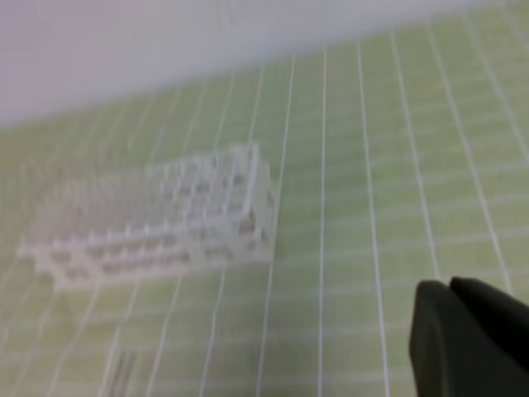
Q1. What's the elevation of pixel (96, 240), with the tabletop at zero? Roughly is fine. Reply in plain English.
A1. It's 6 cm up.

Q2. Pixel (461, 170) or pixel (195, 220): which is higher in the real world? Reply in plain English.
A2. Pixel (195, 220) is higher.

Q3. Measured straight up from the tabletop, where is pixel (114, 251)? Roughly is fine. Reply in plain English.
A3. Its height is 4 cm.

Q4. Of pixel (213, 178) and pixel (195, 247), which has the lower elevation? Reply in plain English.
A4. It's pixel (195, 247).

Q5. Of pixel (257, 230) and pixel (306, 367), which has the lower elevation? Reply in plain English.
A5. Pixel (306, 367) is lower.

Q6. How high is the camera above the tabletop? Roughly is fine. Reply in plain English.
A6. The camera is at 34 cm.

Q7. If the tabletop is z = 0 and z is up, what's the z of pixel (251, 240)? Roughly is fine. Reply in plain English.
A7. Its height is 4 cm.

